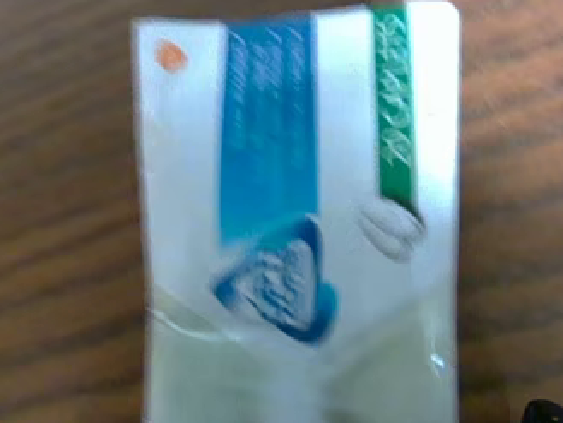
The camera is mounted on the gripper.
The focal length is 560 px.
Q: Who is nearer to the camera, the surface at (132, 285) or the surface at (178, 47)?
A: the surface at (178, 47)
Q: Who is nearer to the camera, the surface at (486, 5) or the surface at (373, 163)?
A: the surface at (373, 163)
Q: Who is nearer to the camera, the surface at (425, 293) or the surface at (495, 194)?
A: the surface at (425, 293)
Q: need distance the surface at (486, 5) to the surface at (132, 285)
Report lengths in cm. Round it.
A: 9 cm
